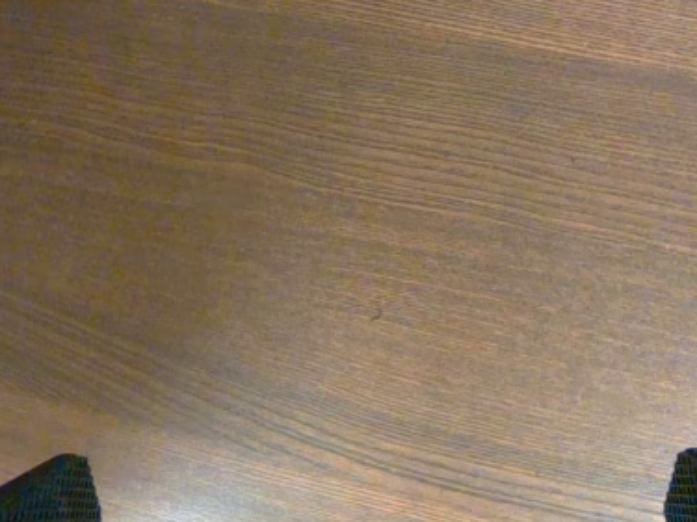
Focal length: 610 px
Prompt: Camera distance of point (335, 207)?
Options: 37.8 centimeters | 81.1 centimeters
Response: 37.8 centimeters

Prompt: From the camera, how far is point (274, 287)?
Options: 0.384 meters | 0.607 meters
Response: 0.384 meters

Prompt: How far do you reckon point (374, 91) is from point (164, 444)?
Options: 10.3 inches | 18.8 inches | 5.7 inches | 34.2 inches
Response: 10.3 inches

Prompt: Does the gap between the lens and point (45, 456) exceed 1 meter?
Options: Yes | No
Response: No

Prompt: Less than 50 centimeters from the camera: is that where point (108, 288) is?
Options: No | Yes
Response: Yes

